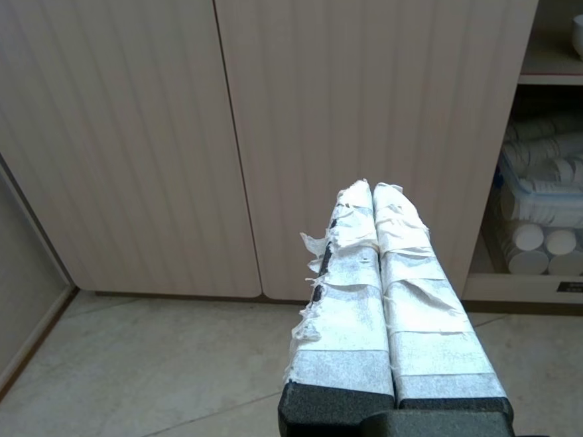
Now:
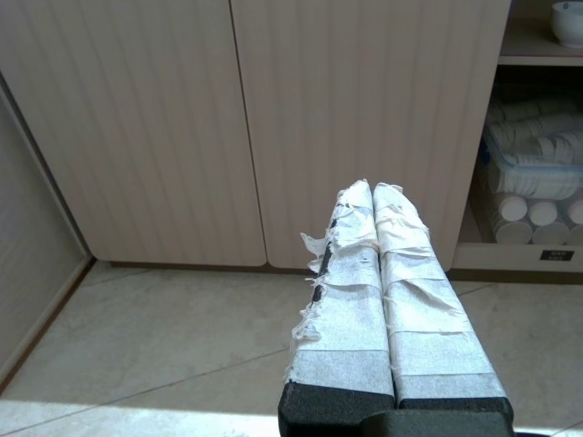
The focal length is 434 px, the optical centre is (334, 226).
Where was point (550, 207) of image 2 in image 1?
[569, 235]
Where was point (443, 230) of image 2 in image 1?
[453, 259]
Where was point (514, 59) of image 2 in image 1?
[531, 78]
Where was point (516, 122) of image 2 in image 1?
[530, 141]
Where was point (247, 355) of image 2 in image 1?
[240, 398]
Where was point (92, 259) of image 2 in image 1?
[75, 288]
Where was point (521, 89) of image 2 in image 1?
[534, 104]
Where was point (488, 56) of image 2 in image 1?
[507, 78]
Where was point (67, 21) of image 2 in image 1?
[37, 39]
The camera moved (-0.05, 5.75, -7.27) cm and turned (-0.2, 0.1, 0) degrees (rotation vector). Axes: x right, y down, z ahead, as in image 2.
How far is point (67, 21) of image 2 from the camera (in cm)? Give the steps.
Same point in image 1: (37, 39)
Lens distortion: small
Without the rotation = (37, 39) rotated by (0.2, -0.1, 0) degrees = (35, 37)
Disparity in x = 35 - 67 = -32 px
Pixels from centre = 35 - 334 = -299 px
Depth = (focal length * move right - pixels from centre * move ahead) / disparity = (434 * (-0.05) - (-299) * (-7.27)) / (-32) = (-21.7 - 2173.73) / (-32) = -2195.43 / (-32) = 68.6 cm
